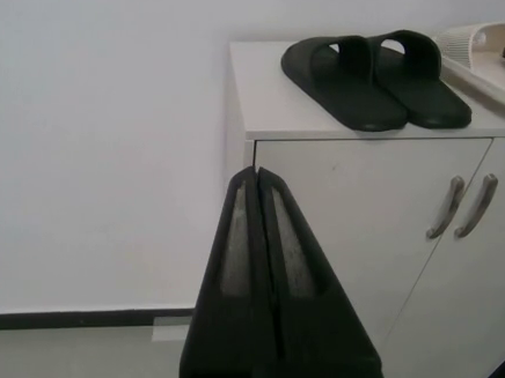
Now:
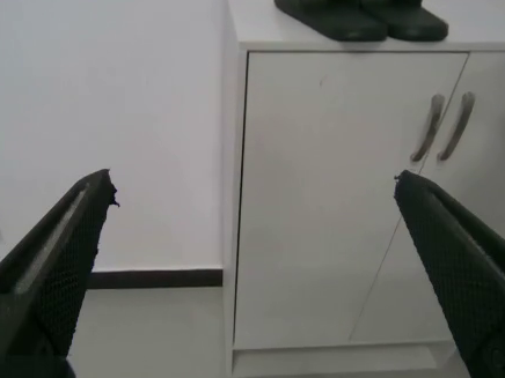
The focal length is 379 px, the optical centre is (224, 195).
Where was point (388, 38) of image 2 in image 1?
[407, 125]
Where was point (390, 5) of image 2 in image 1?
[406, 74]
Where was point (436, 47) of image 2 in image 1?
[458, 134]
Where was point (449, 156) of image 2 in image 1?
[468, 234]
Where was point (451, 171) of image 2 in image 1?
[468, 247]
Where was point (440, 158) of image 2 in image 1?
[458, 236]
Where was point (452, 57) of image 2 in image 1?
[474, 142]
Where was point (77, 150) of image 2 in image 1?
[73, 198]
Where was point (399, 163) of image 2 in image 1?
[416, 240]
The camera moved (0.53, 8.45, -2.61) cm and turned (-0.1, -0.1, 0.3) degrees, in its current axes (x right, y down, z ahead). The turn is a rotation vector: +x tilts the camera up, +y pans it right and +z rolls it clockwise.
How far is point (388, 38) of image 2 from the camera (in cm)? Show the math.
Match in image 1: (407, 125)
Lens distortion: small
With the camera's turn undone = (407, 125) rotated by (0.1, 0.1, -0.3) degrees = (408, 123)
Shift in y = 123 - 38 = 85 px
Pixels from centre = 123 - 195 = -72 px
Depth = (focal length * move down - pixels from centre * move ahead) / shift = (379 * 8.45 - (-72) * (-2.61)) / 85 = (3202.55 - 187.92) / 85 = 3014.63 / 85 = 35.5 cm
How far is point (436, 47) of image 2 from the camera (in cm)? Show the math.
Match in image 1: (458, 134)
Lens distortion: small
With the camera's turn undone = (458, 134) rotated by (0.1, 0.1, -0.3) degrees = (459, 132)
Shift in y = 132 - 47 = 85 px
Pixels from centre = 132 - 195 = -63 px
Depth = (focal length * move down - pixels from centre * move ahead) / shift = (379 * 8.45 - (-63) * (-2.61)) / 85 = (3202.55 - 164.43) / 85 = 3038.12 / 85 = 35.7 cm
